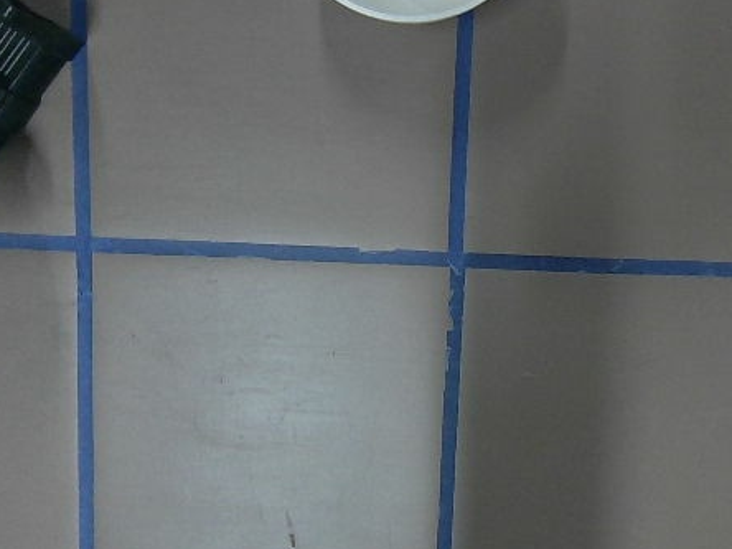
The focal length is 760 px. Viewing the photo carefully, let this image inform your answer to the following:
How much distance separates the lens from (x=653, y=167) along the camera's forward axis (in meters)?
0.476

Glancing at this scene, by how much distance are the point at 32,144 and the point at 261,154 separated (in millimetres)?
143

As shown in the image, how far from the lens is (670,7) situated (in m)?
0.468

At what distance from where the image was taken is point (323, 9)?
0.483m

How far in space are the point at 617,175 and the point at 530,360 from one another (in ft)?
0.430

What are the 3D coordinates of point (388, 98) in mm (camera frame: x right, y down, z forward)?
(14, -110, 485)

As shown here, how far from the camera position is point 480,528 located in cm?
50.5

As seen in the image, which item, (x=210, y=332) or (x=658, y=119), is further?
(x=210, y=332)

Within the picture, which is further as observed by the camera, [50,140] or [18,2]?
[50,140]

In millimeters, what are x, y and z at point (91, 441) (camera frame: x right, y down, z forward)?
(-181, 111, 518)

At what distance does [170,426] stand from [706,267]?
0.365 metres

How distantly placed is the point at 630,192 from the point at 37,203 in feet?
1.236

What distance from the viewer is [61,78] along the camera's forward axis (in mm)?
498

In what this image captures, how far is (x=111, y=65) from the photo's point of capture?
496 millimetres

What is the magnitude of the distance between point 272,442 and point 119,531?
12.1cm

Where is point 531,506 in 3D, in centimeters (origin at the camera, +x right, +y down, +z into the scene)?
(11.1, 15.7, 50.1)

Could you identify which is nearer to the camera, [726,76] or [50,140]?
[726,76]

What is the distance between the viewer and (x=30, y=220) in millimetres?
508

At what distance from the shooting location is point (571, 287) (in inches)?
19.15

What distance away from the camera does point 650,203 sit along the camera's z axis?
18.82 inches

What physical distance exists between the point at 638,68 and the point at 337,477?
328mm
